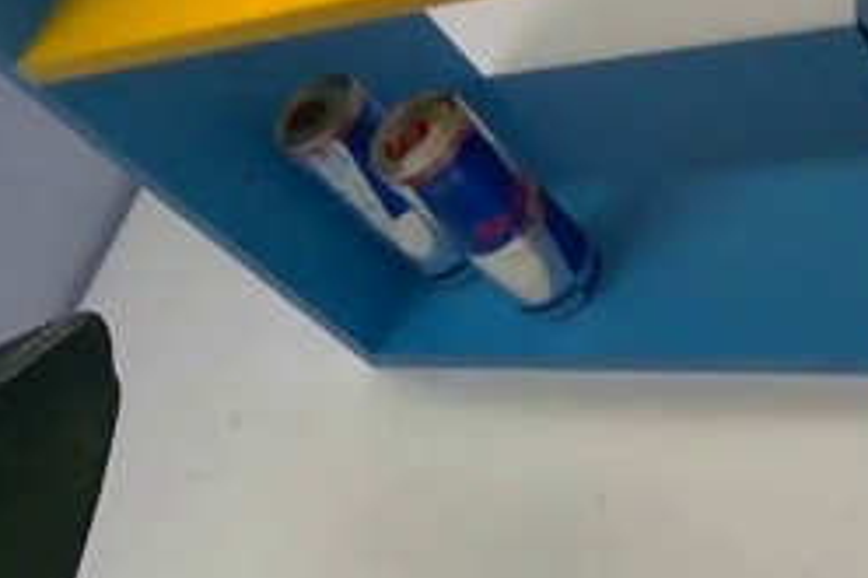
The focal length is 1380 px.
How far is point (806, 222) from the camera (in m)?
0.66
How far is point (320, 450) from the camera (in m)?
0.77
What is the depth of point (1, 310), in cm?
101.1
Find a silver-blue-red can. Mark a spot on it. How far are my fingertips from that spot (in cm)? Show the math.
Where the fingertips would meet: pixel (501, 350), depth ≈ 14.9 cm
Silver-blue-red can: pixel (439, 152), depth ≈ 62.5 cm
Forward = object depth - fingertip depth = 62.5 - 14.9 = 47.6 cm
Right of the fingertips ≈ -4.5 cm
Down from the fingertips ≈ -3.0 cm
Total distance = √(forward² + right² + down²) = √(47.6² + (-4.5)² + (-3.0)²) = 47.9 cm
